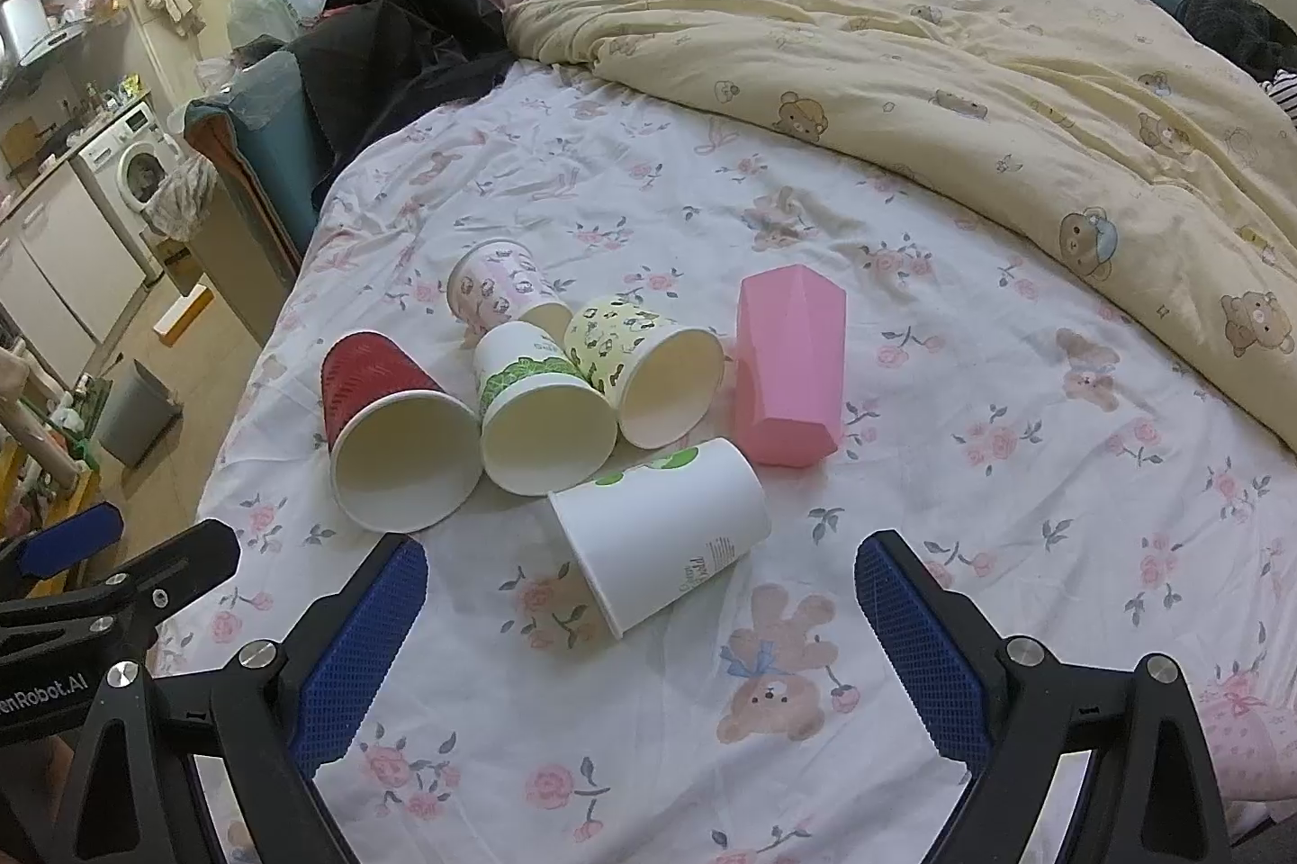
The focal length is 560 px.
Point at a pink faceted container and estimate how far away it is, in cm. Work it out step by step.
Position in the image: (789, 310)
Edges: (737, 364), (843, 367)
Span in pixels = sqrt((843 - 737)^2 + (367 - 364)^2) = 106 px
True span ≈ 5.6 cm
Distance from the camera = focal length * true span / span in pixels = 560 * 5.6 / 106 = 29.6 cm
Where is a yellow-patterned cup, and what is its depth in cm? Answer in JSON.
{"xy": [660, 372], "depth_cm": 27.7}
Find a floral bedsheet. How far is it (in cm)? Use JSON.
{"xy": [539, 782], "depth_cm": 19.2}
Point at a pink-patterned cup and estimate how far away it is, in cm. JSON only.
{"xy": [494, 286], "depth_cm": 33.3}
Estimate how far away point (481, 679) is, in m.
0.230
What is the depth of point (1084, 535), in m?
0.207
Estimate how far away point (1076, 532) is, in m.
0.210
